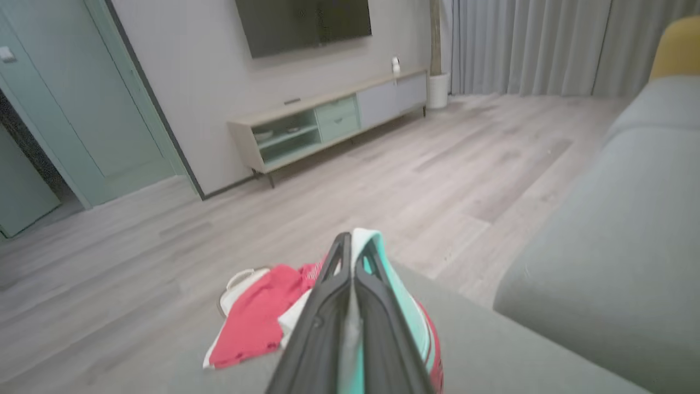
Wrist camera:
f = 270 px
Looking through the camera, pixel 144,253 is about 5.5 ft away.
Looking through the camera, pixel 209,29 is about 6.1 ft away.
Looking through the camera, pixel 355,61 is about 8.9 ft away.
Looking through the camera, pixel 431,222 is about 4.5 ft away.
